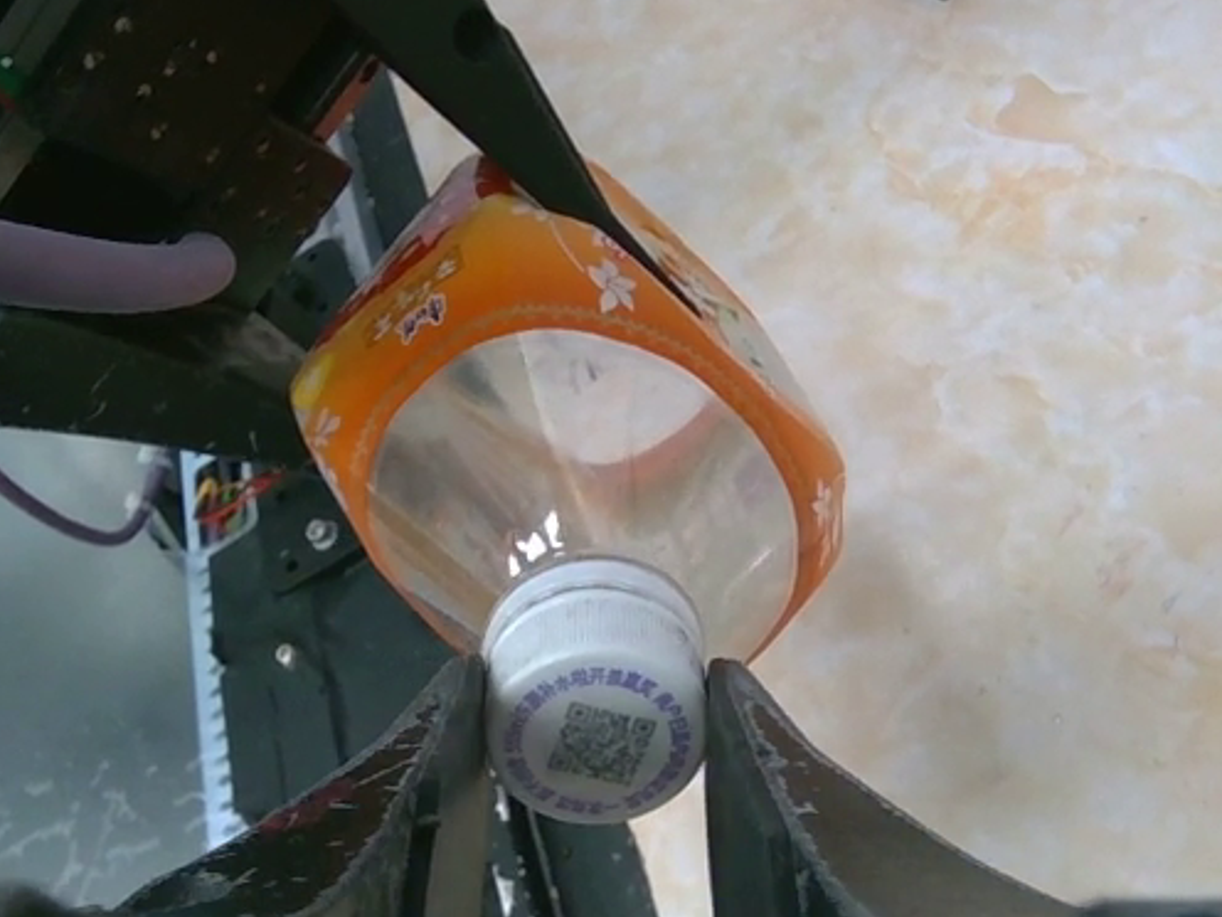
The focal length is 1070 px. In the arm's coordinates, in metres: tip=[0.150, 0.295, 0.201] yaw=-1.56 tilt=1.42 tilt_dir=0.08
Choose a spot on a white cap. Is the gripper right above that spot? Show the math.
White cap: pixel (590, 629)
Going straight down, the gripper lands at: (603, 686)
Gap right in the picture ≈ 0.006 m
Gap up in the picture ≈ 0.001 m
Picture right, in the arm's axes = (cos(yaw), sin(yaw)) = (cos(-1.56), sin(-1.56)) = (0.011, -1.000)
Picture up, in the arm's axes = (-sin(yaw), cos(yaw)) = (1.000, 0.011)
Move = gap right · picture right + gap up · picture up = 0.006 · (0.011, -1.000) + 0.001 · (1.000, 0.011) = (0.001, -0.006) m
Goal = tip + move = (0.150, 0.295) + (0.001, -0.006) = (0.151, 0.289) m
Length of the move = √(0.001² + (-0.006)²) = 0.006 m
Lined up (within 0.02 m)? 0.006 < 0.02, so yes
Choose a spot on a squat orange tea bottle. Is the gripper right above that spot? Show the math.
Squat orange tea bottle: pixel (575, 452)
Going straight down, the gripper lands at: (603, 686)
Gap right in the picture ≈ -0.004 m
Gap up in the picture ≈ 0.040 m
Picture right, in the arm's axes = (cos(yaw), sin(yaw)) = (cos(-1.56), sin(-1.56)) = (0.011, -1.000)
Picture up, in the arm's axes = (-sin(yaw), cos(yaw)) = (1.000, 0.011)
Move = gap right · picture right + gap up · picture up = -0.004 · (0.011, -1.000) + 0.040 · (1.000, 0.011) = (0.040, 0.004) m
Goal = tip + move = (0.150, 0.295) + (0.040, 0.004) = (0.190, 0.299) m
Length of the move = √(0.040² + 0.004²) = 0.040 m
Lined up (within 0.02 m)? 0.040 ≥ 0.02, so no
